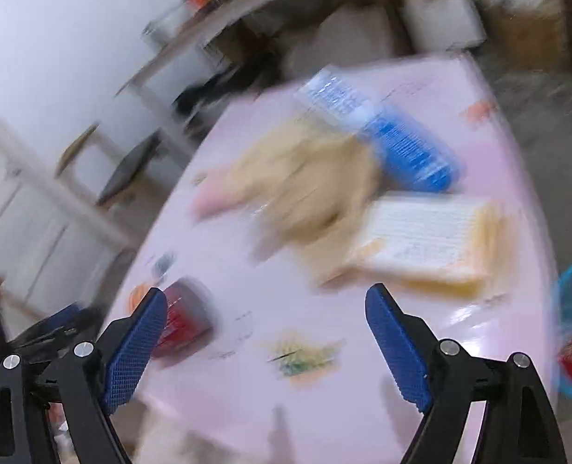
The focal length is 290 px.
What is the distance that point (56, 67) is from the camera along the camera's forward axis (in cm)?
100.6

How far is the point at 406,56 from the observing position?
3.838ft

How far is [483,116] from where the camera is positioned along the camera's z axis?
284mm

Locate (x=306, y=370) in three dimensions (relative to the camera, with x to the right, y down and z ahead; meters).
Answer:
(0.019, 0.122, 0.231)

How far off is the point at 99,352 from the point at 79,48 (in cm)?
190.4

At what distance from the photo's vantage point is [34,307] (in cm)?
115.2

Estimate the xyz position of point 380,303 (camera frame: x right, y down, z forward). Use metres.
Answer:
(0.035, 0.027, 0.101)

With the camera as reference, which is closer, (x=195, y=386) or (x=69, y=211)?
(x=195, y=386)

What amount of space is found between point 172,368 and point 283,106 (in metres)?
0.530

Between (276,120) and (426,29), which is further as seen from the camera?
(426,29)

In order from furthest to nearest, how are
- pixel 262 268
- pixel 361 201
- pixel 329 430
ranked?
pixel 262 268 > pixel 361 201 > pixel 329 430

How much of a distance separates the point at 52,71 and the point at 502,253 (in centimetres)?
190.3

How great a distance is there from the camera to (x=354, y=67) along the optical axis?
3.693ft

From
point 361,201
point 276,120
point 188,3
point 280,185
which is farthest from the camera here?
point 188,3

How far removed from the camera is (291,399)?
0.220m

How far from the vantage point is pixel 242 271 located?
0.344 metres

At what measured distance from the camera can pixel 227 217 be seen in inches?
16.86

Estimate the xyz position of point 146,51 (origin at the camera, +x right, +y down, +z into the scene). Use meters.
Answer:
(-0.906, -1.191, 1.447)

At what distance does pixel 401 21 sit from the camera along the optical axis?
1090 millimetres

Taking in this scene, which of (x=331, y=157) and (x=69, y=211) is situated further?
(x=69, y=211)

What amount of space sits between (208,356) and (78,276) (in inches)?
64.98

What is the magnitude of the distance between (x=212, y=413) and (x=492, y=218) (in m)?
0.314

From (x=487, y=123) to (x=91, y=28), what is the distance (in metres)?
2.021
